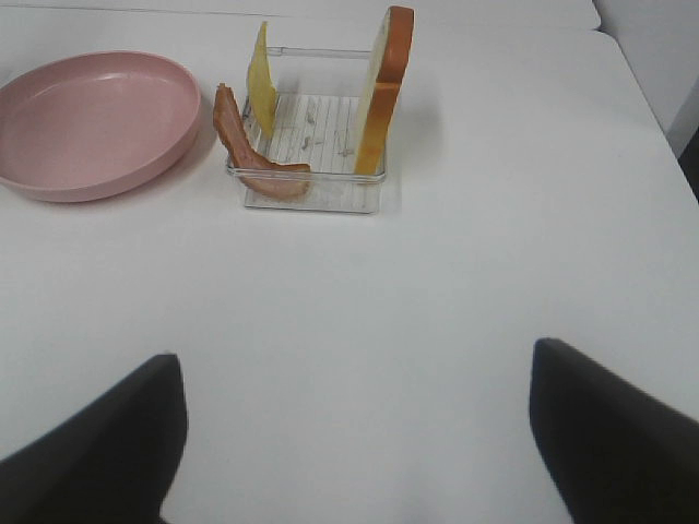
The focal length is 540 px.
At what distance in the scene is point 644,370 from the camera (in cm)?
38.7

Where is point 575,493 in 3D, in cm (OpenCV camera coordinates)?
(4.2, 4.6, 10.2)

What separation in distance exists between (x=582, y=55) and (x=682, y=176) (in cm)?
20.7

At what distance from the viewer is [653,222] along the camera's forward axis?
1.568 feet

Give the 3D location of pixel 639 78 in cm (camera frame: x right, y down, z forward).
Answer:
(32.0, -18.2, 61.0)

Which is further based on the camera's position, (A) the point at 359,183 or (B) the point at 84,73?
(B) the point at 84,73

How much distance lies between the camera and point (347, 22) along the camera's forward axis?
0.684 meters

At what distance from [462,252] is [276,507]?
0.238 m

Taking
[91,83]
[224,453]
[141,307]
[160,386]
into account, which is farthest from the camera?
[91,83]

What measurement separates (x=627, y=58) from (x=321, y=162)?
0.392 meters

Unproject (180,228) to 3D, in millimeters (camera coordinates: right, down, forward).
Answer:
(-144, -12, 468)

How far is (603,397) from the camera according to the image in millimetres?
90

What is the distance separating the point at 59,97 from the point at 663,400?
60.6 centimetres

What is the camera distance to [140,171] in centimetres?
47.6

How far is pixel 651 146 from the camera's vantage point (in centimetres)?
54.1

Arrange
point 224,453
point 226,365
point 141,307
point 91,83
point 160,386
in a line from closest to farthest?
point 160,386, point 224,453, point 226,365, point 141,307, point 91,83

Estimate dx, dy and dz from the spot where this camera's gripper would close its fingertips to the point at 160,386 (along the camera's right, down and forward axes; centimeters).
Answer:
(-3.6, -0.4, -1.5)

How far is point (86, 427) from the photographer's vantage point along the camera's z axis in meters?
0.086

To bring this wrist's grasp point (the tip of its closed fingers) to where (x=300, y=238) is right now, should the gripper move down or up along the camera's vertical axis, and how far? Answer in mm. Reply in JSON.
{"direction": "up", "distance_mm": 34}

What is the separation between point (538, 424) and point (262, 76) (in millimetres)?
478

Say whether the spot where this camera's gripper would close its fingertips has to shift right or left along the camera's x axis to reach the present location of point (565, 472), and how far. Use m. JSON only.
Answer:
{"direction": "right", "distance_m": 0.041}

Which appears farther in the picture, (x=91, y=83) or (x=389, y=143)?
(x=91, y=83)

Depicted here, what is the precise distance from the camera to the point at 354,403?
0.368 m

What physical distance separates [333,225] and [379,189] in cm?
5.0

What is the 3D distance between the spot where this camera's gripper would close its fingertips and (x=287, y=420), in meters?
0.258

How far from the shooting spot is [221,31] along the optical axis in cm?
66.9

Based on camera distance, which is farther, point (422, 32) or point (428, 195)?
point (422, 32)
